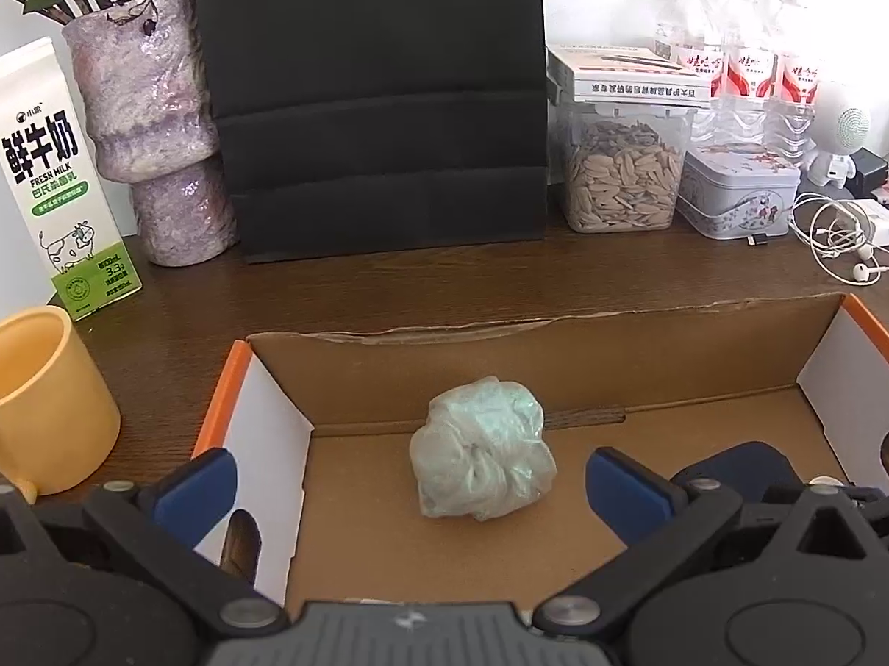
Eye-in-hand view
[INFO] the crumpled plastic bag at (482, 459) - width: 56 millimetres.
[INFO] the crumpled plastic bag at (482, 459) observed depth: 216 millimetres.
